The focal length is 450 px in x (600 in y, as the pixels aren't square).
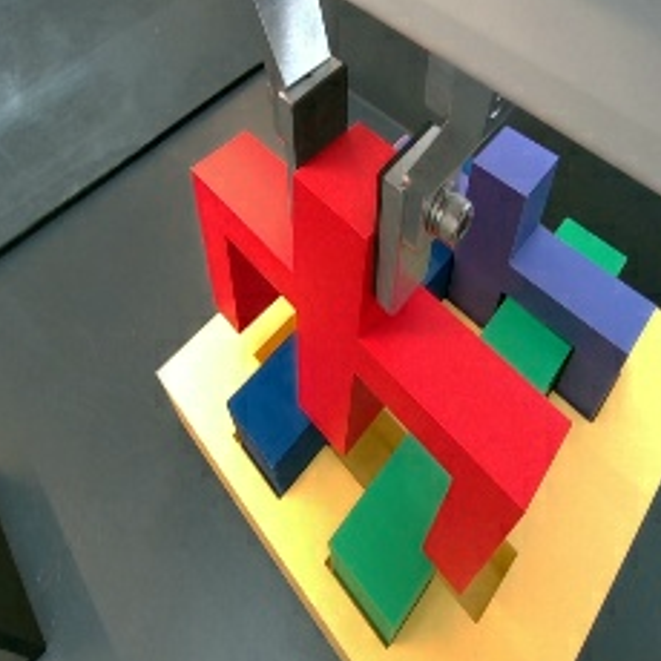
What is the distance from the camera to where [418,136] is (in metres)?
0.12

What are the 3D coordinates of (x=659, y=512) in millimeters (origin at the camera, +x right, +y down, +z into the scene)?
(196, 82, 264)

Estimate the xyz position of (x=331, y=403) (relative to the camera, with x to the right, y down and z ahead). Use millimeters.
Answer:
(1, 23, 184)

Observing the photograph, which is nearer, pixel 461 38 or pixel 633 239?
pixel 461 38

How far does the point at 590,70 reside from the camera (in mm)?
64

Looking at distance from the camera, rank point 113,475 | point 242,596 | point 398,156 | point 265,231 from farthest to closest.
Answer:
1. point 113,475
2. point 242,596
3. point 265,231
4. point 398,156

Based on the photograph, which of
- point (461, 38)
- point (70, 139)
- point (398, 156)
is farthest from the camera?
point (70, 139)

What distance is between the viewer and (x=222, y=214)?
7.21 inches

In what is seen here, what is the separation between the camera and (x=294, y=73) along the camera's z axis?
0.13 m

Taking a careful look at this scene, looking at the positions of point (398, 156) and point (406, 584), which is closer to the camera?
point (398, 156)

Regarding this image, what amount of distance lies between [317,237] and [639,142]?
0.293 feet

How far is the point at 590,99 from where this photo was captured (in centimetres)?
6.6

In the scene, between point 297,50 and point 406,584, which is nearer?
point 297,50

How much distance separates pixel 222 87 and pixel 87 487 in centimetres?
33.6

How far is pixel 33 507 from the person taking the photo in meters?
0.29

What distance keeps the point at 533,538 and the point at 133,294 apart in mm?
316

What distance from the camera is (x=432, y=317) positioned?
15.2cm

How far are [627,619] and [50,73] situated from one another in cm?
54.4

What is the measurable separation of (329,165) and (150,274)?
0.28m

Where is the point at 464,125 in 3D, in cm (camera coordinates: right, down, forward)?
(3.0, -3.5, 10.2)

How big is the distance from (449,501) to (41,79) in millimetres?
456

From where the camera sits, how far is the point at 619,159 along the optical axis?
2.63 inches

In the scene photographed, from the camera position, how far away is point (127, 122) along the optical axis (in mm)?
440
